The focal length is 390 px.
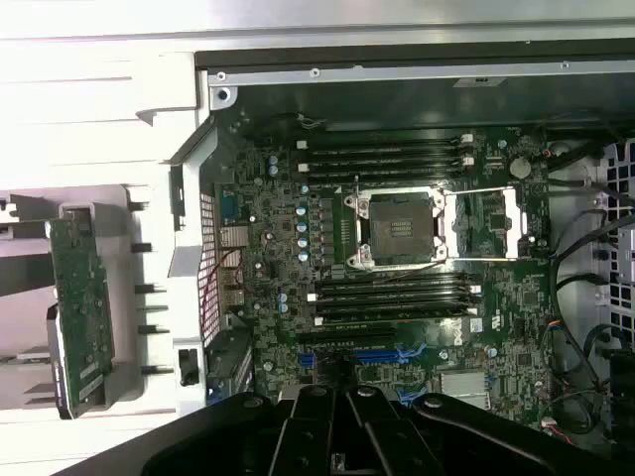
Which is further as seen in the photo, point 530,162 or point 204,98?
point 530,162

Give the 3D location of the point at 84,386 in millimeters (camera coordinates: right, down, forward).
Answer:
(-188, 117, 314)

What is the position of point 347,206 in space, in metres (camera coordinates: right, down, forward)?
(0.028, -0.033, 0.358)

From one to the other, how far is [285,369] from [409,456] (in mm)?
301

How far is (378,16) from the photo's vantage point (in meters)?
0.37

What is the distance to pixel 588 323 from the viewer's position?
38.5 centimetres

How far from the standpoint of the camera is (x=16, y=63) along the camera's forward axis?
14.42 inches

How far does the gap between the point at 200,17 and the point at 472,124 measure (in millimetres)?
274

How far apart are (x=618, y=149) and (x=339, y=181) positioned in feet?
0.86

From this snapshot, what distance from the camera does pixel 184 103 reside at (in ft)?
0.67

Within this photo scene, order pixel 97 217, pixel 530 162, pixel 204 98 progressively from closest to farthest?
pixel 204 98
pixel 97 217
pixel 530 162

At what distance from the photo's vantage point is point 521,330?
366mm

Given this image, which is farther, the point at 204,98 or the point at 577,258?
the point at 577,258

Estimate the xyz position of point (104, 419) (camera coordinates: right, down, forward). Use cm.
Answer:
(-20.8, 17.4, 37.9)

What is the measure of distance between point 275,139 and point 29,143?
0.24 m

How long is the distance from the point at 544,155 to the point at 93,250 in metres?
0.41

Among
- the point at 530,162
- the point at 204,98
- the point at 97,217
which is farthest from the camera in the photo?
the point at 530,162

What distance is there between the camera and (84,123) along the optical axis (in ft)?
1.21

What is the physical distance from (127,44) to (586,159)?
1.510 ft

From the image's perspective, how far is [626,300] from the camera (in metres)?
0.36

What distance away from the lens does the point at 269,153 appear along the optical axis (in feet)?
1.17

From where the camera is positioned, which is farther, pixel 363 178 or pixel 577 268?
pixel 577 268

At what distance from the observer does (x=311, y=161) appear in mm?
350
